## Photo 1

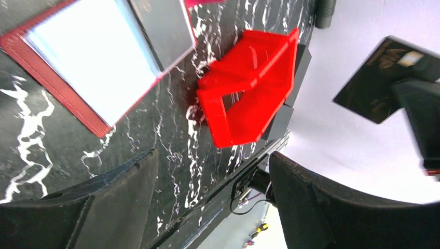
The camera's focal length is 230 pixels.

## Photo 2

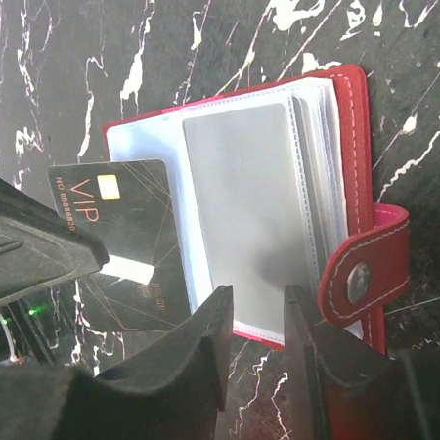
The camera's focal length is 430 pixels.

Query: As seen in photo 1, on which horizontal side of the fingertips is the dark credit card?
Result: right
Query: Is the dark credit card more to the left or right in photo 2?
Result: left
